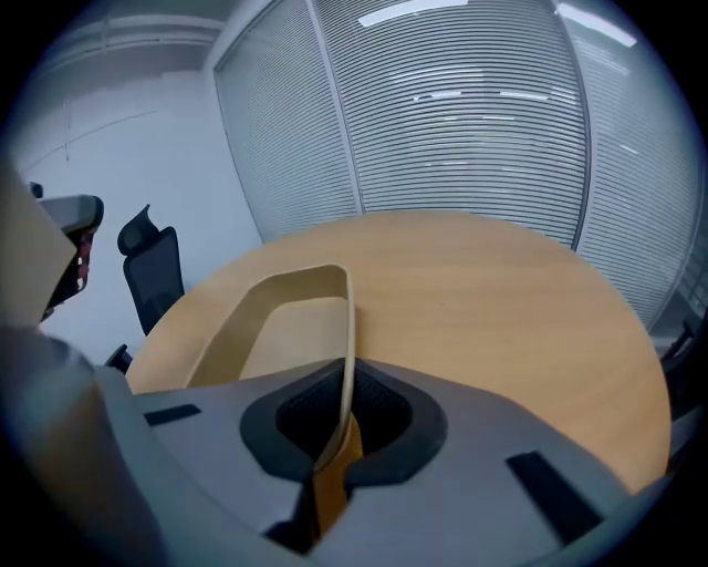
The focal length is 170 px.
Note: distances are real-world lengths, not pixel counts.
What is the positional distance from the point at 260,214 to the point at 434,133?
4.538ft

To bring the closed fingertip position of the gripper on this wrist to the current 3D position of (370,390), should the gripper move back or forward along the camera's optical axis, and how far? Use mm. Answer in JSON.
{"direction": "back", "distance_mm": 36}

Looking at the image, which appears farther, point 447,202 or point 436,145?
point 447,202

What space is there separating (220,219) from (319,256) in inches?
55.37

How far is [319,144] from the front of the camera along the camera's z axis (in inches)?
29.39

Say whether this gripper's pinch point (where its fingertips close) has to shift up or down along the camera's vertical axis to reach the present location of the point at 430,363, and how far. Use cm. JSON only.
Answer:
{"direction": "down", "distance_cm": 2.3}

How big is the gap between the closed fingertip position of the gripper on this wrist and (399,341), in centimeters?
8.0

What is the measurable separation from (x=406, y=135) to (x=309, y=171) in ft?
1.890

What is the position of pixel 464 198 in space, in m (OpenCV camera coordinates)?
(0.470, -0.350, 0.604)

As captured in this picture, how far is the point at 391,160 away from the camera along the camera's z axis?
0.655 m

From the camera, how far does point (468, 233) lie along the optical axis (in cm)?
35.4

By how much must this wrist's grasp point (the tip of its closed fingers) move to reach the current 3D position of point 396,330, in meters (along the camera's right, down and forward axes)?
(0.053, 0.003, 0.071)

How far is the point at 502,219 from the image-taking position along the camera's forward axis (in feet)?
1.835

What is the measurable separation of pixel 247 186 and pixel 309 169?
0.740 metres

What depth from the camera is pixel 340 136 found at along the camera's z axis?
680mm

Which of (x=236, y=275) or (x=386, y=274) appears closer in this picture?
(x=386, y=274)

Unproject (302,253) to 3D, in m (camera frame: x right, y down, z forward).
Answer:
(-0.144, -0.075, 0.447)

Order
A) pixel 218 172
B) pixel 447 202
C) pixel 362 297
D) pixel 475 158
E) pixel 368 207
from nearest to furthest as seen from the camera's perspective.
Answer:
pixel 362 297, pixel 475 158, pixel 447 202, pixel 368 207, pixel 218 172

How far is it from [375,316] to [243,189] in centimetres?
166.1

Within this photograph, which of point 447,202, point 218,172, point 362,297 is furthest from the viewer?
point 218,172

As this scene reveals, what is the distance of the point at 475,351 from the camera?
0.133 metres

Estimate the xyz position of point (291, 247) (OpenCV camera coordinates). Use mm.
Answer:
(-206, -107, 521)

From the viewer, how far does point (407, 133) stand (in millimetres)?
555

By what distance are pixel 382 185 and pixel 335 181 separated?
26.9cm

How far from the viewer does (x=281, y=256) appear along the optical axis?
468mm

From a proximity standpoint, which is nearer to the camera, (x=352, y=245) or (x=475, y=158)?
(x=352, y=245)

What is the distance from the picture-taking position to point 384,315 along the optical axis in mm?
201
